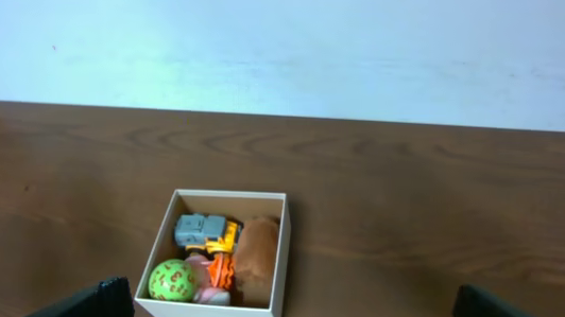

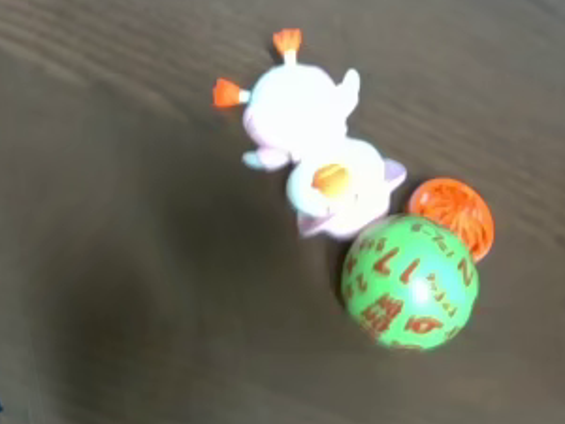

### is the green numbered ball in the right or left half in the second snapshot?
right

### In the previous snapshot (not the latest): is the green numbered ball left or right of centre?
left

